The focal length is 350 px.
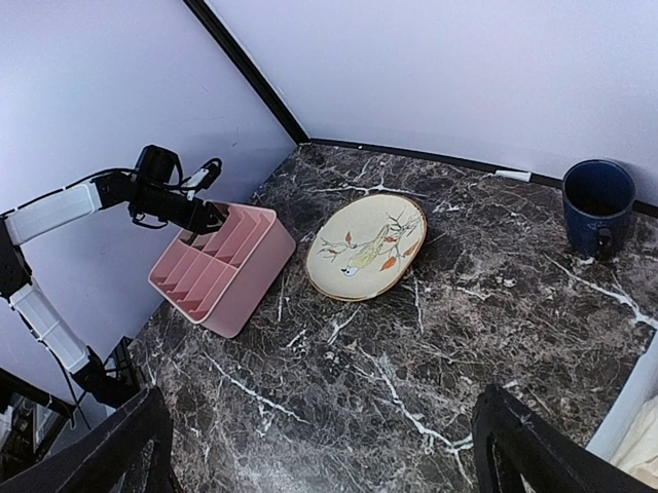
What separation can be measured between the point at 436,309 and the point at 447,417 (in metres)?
0.140

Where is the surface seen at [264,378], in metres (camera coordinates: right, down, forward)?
(-0.083, 0.199, 0.502)

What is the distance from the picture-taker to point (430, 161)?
601 mm

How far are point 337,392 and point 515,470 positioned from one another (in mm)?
378

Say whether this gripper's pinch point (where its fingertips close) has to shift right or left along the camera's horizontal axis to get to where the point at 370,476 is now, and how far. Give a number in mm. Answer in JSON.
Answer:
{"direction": "right", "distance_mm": 57}

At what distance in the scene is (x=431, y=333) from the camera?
0.411 meters

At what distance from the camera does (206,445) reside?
0.476 meters

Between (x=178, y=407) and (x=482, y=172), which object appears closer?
(x=482, y=172)

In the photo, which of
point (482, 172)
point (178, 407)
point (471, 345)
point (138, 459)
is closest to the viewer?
point (138, 459)

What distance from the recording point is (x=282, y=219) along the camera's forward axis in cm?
73.4

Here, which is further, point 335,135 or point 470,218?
point 335,135

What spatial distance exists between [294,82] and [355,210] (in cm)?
37.8

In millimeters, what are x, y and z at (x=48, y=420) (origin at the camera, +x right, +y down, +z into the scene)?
(-846, 545, 781)

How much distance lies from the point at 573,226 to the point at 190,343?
2.184 ft

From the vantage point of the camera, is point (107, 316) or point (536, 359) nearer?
point (536, 359)

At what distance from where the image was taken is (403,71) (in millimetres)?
510

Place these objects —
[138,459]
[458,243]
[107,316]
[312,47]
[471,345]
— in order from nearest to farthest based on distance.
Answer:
[138,459], [471,345], [458,243], [312,47], [107,316]

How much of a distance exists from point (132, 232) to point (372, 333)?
622 millimetres

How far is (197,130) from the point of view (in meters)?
0.796

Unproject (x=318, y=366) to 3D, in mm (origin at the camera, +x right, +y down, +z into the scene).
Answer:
(-2, 165, 468)

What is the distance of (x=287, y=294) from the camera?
589 mm

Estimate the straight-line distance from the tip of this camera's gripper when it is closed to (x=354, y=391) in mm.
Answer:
352

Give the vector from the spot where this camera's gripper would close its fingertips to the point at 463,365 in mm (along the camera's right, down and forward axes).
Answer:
(164, 84, 271)

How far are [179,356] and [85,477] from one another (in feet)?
2.159

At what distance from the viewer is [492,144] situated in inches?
19.66

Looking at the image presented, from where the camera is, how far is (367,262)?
0.525 m

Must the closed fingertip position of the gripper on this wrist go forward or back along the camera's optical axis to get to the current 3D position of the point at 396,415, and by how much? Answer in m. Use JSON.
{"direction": "forward", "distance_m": 0.276}
